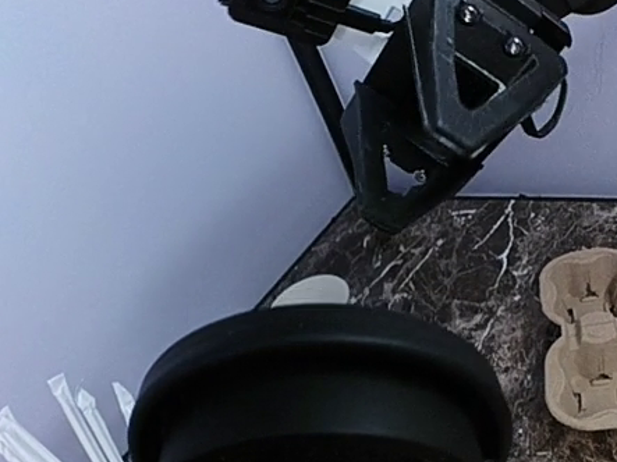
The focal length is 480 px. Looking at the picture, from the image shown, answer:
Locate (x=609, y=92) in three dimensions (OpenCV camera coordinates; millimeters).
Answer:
(398, -187, 531)

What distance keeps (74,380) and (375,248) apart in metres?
0.458

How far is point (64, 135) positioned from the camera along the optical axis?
0.526 metres

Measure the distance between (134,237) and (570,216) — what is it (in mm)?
576

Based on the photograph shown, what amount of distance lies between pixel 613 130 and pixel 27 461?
75.7 centimetres

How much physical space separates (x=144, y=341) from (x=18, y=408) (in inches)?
7.67

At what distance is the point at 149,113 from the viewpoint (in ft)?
1.999

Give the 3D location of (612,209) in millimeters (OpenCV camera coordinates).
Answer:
(397, -31, 540)

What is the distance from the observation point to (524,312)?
0.479m

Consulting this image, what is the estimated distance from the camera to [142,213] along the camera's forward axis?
0.608 m

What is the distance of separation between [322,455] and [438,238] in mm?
613

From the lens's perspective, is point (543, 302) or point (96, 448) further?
point (543, 302)

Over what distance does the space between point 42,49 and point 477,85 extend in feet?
1.735

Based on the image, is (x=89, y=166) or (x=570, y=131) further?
(x=570, y=131)

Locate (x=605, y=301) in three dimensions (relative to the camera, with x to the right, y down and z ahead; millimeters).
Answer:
(310, 72, 431)

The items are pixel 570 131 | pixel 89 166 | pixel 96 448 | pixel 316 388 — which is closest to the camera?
pixel 316 388

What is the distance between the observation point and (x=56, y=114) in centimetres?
51.6

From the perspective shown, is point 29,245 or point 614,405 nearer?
point 614,405

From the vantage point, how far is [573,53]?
532 millimetres

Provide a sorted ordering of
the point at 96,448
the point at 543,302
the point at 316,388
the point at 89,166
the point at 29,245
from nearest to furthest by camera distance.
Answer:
the point at 316,388 → the point at 96,448 → the point at 543,302 → the point at 29,245 → the point at 89,166

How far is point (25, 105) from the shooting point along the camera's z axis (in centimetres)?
48.6

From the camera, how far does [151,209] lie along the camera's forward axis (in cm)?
61.7

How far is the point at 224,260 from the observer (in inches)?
27.82
